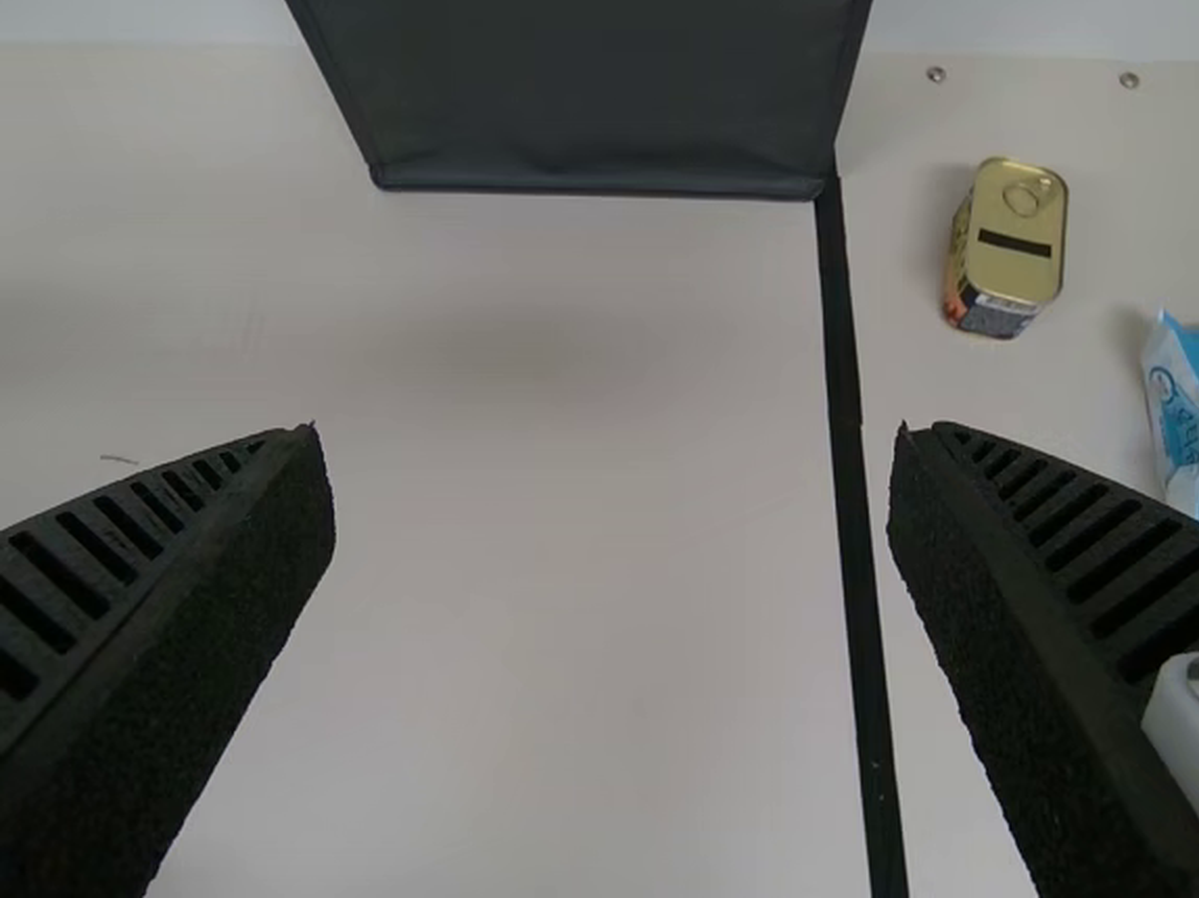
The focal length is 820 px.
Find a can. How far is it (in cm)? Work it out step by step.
Pixel: (1009, 228)
Endpoints: (999, 337), (1014, 161)
Span in pixels = sqrt((1014 - 999)**2 + (337 - 161)**2) = 177 px
Actual span ~ 10.9 cm
Distance = focal length * actual span / span in pixels = 820 * 10.9 / 177 = 50.5 cm
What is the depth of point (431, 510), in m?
0.447
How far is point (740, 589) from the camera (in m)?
0.432
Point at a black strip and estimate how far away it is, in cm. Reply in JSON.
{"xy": [884, 840], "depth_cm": 38.5}
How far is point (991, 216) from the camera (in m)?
0.478
